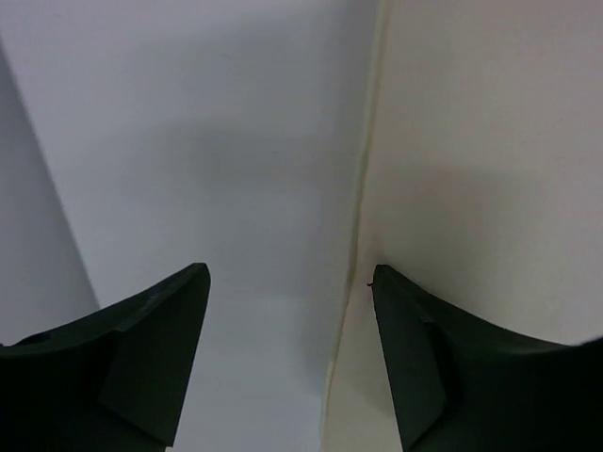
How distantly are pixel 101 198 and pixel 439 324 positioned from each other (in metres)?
0.254

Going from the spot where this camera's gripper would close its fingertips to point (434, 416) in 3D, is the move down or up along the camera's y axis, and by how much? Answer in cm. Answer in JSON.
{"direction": "down", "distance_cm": 2.3}

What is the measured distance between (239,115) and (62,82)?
0.129 meters

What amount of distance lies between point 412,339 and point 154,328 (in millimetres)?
68

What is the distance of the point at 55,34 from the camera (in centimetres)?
22.1

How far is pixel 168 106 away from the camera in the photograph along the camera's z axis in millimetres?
214

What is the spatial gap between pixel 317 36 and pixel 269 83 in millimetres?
33

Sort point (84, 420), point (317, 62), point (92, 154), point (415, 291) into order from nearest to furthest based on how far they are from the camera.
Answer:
point (84, 420), point (415, 291), point (317, 62), point (92, 154)

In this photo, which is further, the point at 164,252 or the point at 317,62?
the point at 164,252

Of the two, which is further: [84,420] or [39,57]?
[39,57]

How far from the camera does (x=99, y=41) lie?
21.3cm

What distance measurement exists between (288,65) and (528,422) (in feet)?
0.570

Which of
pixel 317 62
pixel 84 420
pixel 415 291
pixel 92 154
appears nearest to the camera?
pixel 84 420

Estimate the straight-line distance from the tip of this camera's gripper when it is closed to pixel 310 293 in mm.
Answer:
82

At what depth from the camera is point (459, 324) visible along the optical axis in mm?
83

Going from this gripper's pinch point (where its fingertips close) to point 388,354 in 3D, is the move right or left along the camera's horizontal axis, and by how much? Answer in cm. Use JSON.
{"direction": "right", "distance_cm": 3.4}

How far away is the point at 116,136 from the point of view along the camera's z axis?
235mm

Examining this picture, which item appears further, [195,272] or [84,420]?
[195,272]

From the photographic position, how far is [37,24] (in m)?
0.223

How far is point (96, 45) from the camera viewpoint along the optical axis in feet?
0.703

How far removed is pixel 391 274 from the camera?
127mm

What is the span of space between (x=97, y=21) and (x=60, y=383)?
22.0 centimetres

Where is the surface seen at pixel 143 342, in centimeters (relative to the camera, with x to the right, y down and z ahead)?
(-4.0, 2.8, 9.2)

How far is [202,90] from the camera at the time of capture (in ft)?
0.663

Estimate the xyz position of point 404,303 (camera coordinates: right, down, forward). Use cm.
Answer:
(2.8, 2.0, 10.1)

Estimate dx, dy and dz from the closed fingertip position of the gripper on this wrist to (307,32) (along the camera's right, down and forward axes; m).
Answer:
(0.008, -0.110, 0.022)

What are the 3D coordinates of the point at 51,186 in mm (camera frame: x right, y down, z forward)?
(-190, -33, 274)
